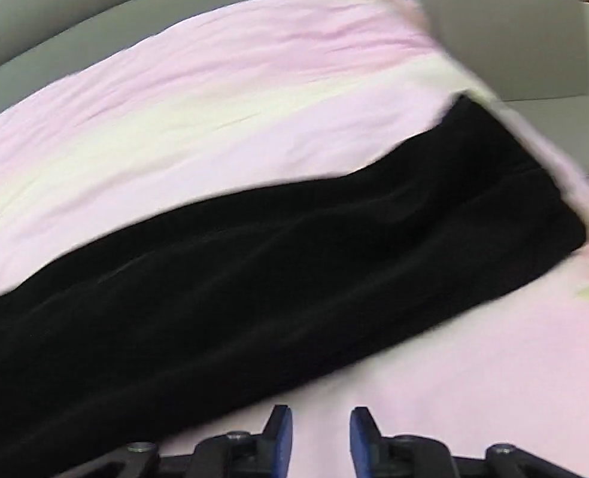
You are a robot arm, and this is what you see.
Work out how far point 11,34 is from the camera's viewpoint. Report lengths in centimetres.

I'd estimate 95 centimetres.

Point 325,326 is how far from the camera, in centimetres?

Close to 23 centimetres.

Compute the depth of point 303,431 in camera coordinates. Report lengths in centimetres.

Looks like 20 centimetres.

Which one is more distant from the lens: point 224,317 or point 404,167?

The more distant is point 404,167.

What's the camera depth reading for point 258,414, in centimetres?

Around 21 centimetres.

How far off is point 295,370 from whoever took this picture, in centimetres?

Its depth is about 22 centimetres.

